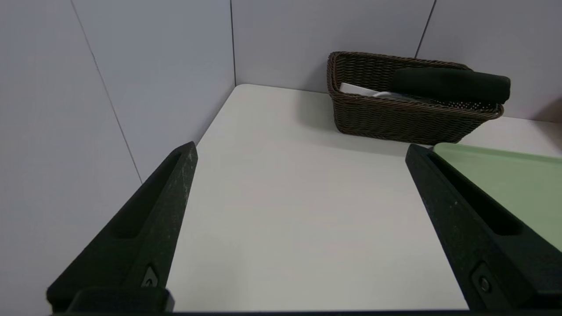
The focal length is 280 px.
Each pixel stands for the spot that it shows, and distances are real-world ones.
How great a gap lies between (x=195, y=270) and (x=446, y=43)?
619 mm

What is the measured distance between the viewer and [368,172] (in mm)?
477

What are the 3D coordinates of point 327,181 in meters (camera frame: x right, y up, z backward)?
(0.077, -0.034, -0.458)

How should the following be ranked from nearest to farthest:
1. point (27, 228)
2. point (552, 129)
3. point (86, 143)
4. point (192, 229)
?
point (27, 228) → point (86, 143) → point (192, 229) → point (552, 129)

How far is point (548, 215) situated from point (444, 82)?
0.253 m

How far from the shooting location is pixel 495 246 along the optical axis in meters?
0.072

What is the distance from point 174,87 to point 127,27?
12.4cm

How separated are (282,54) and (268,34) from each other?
0.052 metres

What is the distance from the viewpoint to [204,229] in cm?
37.9

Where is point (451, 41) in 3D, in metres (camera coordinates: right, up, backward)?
(0.345, 0.240, -0.565)

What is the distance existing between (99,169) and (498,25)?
70.3cm

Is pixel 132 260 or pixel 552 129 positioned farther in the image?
pixel 552 129

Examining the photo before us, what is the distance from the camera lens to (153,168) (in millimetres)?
402

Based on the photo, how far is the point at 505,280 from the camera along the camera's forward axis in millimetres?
69

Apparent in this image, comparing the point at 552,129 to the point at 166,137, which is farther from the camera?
the point at 552,129

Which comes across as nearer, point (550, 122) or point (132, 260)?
point (132, 260)

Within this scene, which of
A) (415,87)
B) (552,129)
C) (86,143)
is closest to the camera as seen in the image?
(86,143)

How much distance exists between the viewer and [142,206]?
0.084m

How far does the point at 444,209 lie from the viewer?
0.095 metres

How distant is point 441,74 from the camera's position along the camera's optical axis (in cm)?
47.4

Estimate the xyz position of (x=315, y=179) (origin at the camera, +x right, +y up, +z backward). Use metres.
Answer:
(0.058, -0.031, -0.461)

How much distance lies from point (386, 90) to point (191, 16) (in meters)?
0.424

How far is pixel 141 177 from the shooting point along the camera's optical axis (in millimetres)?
375
